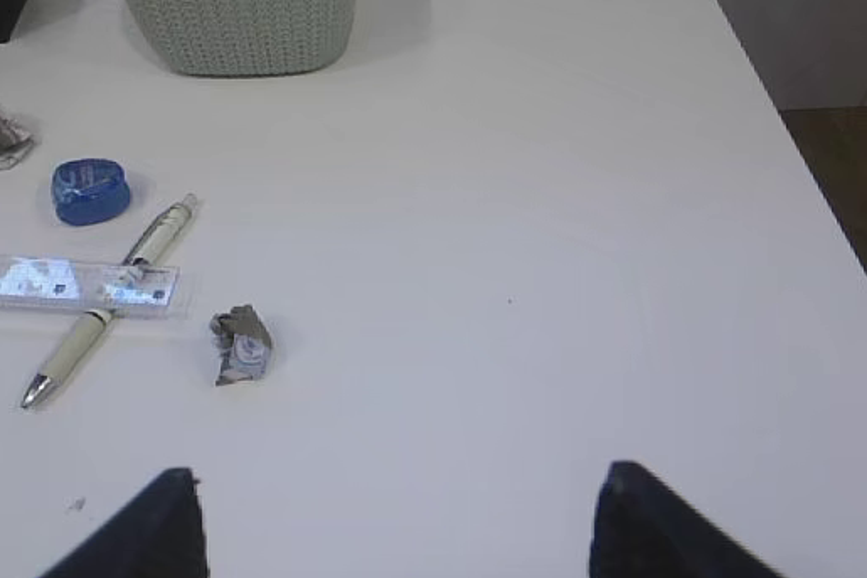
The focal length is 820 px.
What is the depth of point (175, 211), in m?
0.453
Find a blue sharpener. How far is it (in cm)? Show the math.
Position in the image: (90, 191)
Opposite edges: (84, 161), (97, 223)
Span in the image = √((97 − 84)² + (223 − 161)²) = 63 px
Physical span ≈ 3.7 cm
Depth = focal length × physical span / span in the image = 820 × 3.7 / 63 = 48.2 cm
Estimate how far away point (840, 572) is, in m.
0.338
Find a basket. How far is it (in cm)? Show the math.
Position in the image: (224, 9)
Opposite edges: (132, 10), (352, 10)
Span in the image = 352 − 132 = 220 px
Physical span ≈ 13.4 cm
Depth = focal length × physical span / span in the image = 820 × 13.4 / 220 = 49.9 cm
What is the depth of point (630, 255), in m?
0.445
